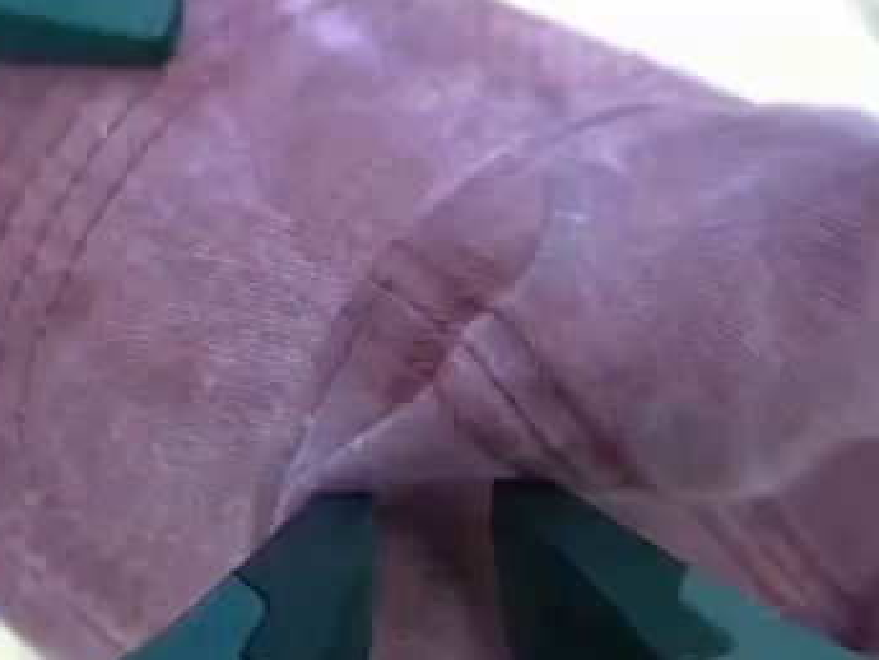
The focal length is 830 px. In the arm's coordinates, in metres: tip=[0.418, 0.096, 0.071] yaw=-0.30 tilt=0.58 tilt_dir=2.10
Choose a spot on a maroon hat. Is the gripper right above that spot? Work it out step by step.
Maroon hat: pixel (352, 294)
Where the gripper would land: (448, 515)
Offset right in the picture ≈ -0.009 m
Offset up in the picture ≈ 0.029 m
Picture right, in the arm's axes = (cos(yaw), sin(yaw)) = (cos(-0.30), sin(-0.30)) = (0.955, -0.296)
Picture up, in the arm's axes = (-sin(yaw), cos(yaw)) = (0.296, 0.955)
Move = offset right × picture right + offset up × picture up = -0.009 × (0.955, -0.296) + 0.029 × (0.296, 0.955) = (0.000, 0.030) m
Goal = tip + move = (0.418, 0.096) + (0.000, 0.030) = (0.418, 0.126) m
Distance to move = √(0.000² + 0.030²) = 0.030 m
Lined up (within 0.02 m)? 0.030 ≥ 0.02, so no
